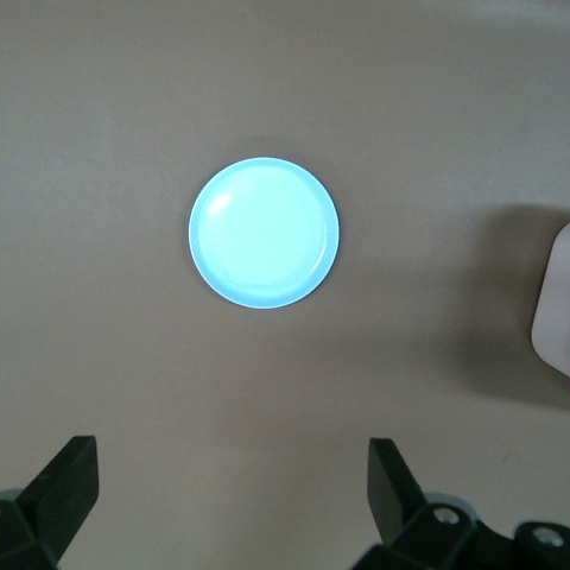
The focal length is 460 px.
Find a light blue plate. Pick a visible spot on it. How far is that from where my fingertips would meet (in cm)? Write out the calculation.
Where the fingertips would meet: at (232, 464), depth ≈ 16.4 cm
Light blue plate: at (264, 225), depth ≈ 58.3 cm
Ahead = object depth - fingertip depth = 58.3 - 16.4 = 41.9 cm
Right of the fingertips ≈ 1.4 cm
Down from the fingertips ≈ -14.5 cm
Straight-line distance = sqrt(ahead^2 + right^2 + down^2) = sqrt(41.9^2 + 1.4^2 + (-14.5)^2) = 44.4 cm
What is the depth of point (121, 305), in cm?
60.2
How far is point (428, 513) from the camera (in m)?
0.106
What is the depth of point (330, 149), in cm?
57.3
